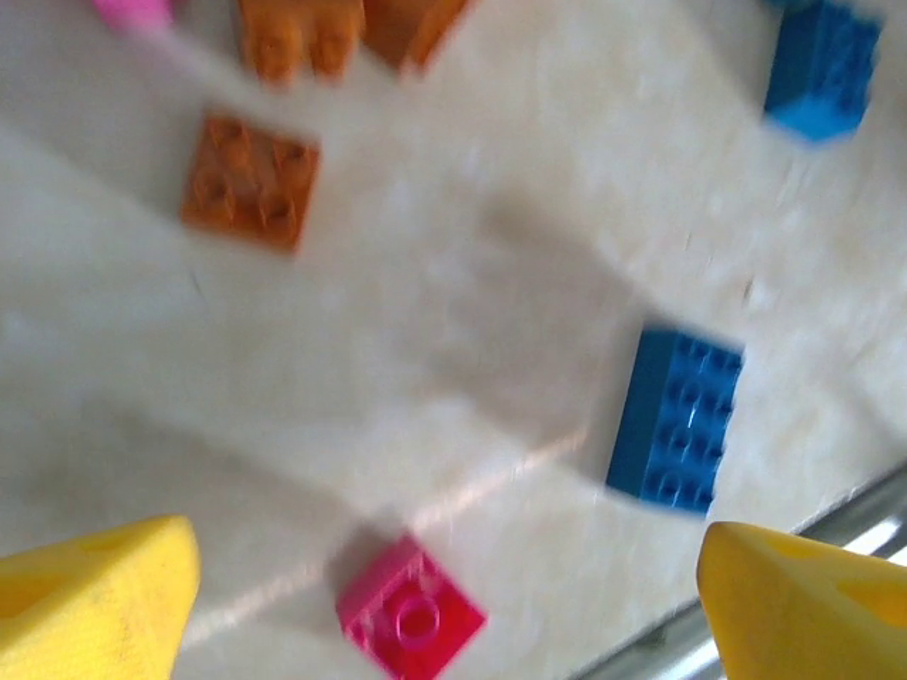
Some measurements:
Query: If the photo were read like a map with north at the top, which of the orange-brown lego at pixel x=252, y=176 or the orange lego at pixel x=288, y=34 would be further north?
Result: the orange lego
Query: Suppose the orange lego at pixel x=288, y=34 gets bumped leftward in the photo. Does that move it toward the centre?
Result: no
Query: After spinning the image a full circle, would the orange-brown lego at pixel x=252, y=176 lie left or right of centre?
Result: left
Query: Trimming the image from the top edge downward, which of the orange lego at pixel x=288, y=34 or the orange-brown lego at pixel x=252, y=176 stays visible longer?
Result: the orange-brown lego
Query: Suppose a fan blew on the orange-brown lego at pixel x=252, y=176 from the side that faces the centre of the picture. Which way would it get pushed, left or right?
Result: left
